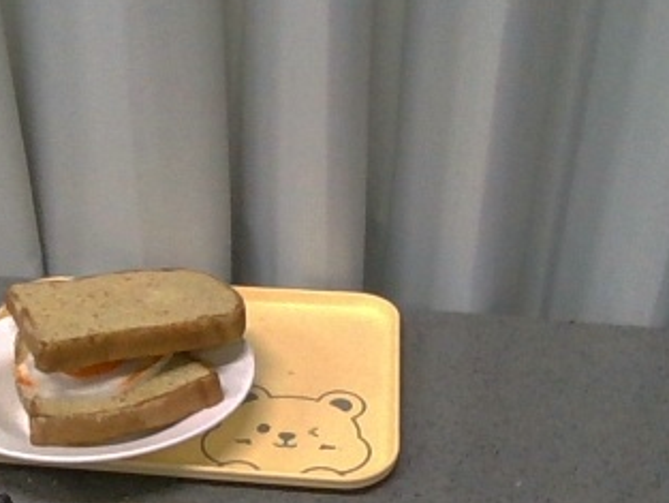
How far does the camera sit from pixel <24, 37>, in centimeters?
Approximately 64.5 centimeters.
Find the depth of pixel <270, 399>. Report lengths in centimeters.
Roughly 56.8 centimeters.
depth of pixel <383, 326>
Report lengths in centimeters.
I'd estimate 66.1 centimeters.
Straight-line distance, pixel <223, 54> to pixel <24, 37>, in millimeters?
Somewhere around 154 millimeters.
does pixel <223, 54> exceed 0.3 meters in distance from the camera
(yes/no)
Yes
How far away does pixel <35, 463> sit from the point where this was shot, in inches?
Pixel <35, 463> sits about 19.9 inches away.
